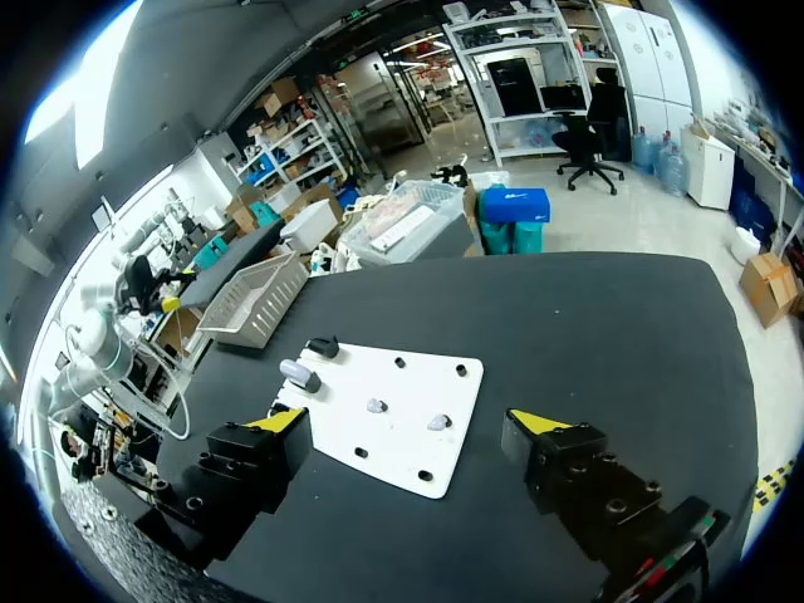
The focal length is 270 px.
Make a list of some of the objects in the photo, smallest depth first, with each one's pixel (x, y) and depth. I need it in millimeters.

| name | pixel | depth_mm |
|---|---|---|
| white board with holes | [400, 418] | 281 |
| gray plastic peg | [300, 376] | 325 |
| beige plastic basket | [246, 310] | 681 |
| clear plastic bin | [446, 204] | 709 |
| blue box | [498, 205] | 1139 |
| cardboard box | [322, 191] | 2688 |
| cardboard box | [239, 209] | 2833 |

